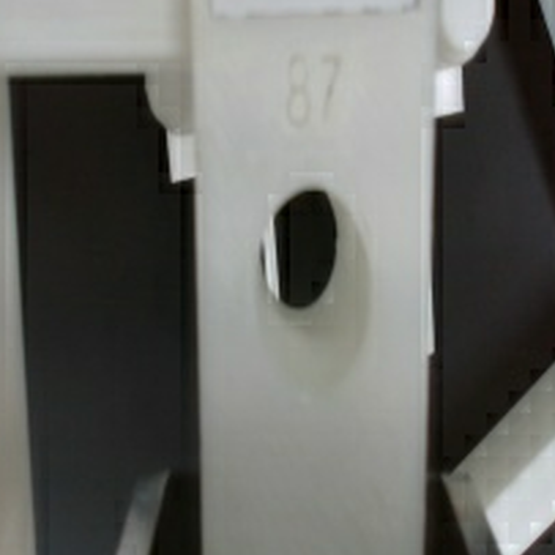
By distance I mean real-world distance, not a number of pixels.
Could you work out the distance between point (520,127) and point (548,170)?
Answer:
0.7in.
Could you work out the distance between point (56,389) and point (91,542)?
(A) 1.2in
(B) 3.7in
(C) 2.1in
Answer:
C
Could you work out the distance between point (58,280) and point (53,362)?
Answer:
1.0in.
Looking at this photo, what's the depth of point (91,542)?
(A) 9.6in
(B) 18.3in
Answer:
A
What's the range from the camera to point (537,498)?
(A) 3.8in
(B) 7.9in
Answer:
B
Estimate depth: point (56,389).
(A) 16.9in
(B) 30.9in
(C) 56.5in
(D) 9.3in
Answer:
D
